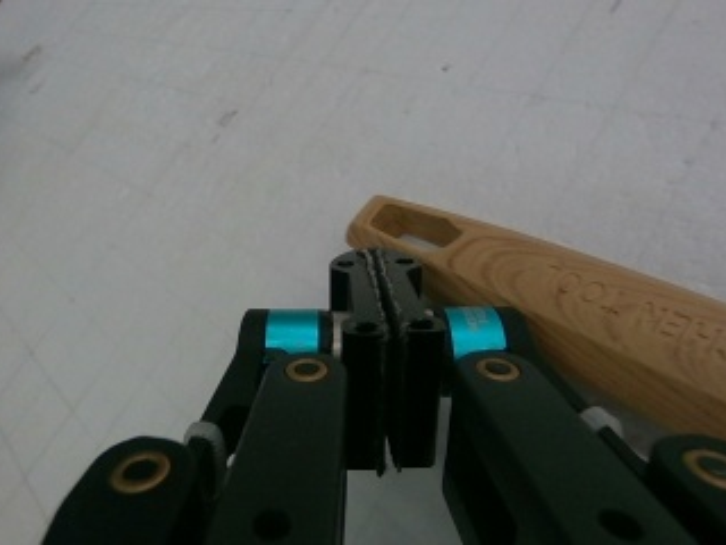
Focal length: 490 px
more distant: the surface at x=212, y=341 or the handle seen at x=575, y=307	the surface at x=212, y=341
nearer item, the surface at x=699, y=423 vs the surface at x=305, y=198	the surface at x=699, y=423
Euclidean the handle seen at x=575, y=307–the surface at x=382, y=384	3 cm
farther target (the surface at x=382, y=384, the surface at x=713, y=128)	the surface at x=713, y=128
farther from lens, the surface at x=137, y=341 or the surface at x=277, y=316	the surface at x=137, y=341
the surface at x=277, y=316 to the surface at x=305, y=198 dist	7 cm
